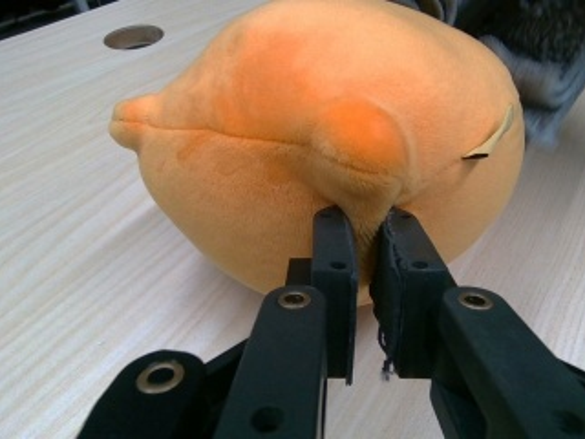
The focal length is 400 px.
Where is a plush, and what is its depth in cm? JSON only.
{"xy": [344, 105], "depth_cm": 9.5}
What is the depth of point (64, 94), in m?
0.280
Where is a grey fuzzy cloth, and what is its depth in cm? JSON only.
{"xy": [549, 37], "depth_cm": 17.6}
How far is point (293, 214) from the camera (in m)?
0.107
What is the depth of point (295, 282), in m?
0.084
